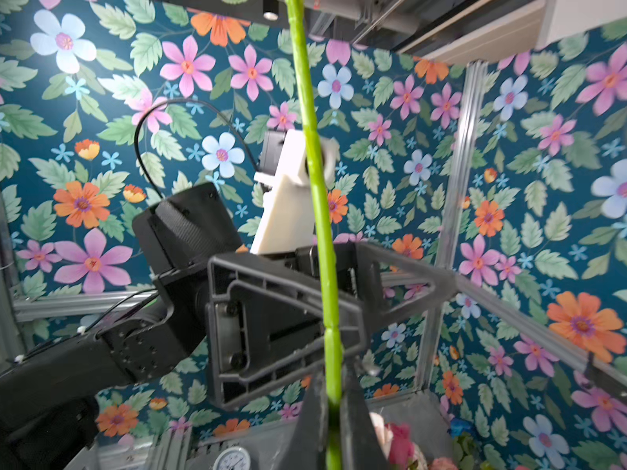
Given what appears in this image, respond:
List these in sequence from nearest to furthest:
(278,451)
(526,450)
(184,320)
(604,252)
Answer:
(184,320) → (604,252) → (526,450) → (278,451)

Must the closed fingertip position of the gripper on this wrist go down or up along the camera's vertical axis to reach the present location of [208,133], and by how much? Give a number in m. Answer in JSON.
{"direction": "up", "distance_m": 0.248}

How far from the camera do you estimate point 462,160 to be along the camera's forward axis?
0.709m

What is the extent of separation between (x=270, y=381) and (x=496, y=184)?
0.715 meters

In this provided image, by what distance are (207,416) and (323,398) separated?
0.852 meters

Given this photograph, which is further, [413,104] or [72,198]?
[413,104]

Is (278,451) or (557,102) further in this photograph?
(278,451)

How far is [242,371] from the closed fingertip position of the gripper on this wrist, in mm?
47

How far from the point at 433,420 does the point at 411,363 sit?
15.9 centimetres

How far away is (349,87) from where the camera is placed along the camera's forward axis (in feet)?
1.973

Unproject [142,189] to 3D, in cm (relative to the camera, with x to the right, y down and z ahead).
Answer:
(-35.1, -8.9, 55.8)

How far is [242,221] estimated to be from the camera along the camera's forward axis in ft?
2.055

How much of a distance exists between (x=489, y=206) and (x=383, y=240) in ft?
0.905

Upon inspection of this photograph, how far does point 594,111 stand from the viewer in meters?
0.436

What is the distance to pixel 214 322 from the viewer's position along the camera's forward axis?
0.125 metres

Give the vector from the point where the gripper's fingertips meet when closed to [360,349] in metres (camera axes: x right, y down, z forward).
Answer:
(0.016, -0.001, 0.021)

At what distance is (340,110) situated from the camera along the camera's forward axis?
0.611 metres

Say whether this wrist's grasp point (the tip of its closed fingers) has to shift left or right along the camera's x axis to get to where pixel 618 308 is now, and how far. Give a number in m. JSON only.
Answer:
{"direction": "right", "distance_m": 0.501}

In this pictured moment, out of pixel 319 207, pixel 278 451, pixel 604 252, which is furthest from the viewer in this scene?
pixel 278 451

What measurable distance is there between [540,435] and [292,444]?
773 millimetres

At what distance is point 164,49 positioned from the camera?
0.501m

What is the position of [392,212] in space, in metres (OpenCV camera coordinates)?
(0.224, -0.060, 0.724)

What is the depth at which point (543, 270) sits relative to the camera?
20.76 inches

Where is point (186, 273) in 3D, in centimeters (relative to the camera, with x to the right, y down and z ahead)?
(-10.2, 2.9, 21.8)

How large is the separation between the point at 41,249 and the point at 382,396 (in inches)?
38.45

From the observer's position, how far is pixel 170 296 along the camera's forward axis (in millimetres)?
225

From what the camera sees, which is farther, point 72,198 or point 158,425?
point 158,425
